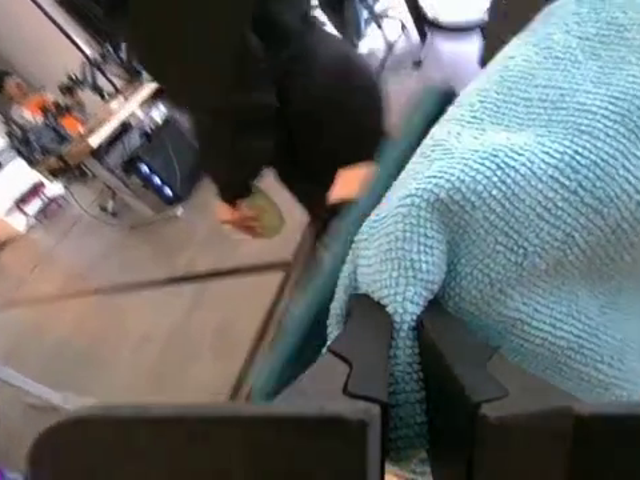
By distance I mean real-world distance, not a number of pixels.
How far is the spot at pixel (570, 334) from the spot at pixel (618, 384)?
2.0 centimeters.
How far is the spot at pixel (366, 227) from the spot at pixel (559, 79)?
6.0 centimeters.
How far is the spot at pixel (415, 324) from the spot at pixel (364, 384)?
2.9 centimeters.
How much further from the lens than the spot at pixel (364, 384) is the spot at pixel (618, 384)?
3.6 centimeters.
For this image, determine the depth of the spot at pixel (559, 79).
10.1 centimeters.
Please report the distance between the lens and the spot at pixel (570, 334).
9.5 centimeters.
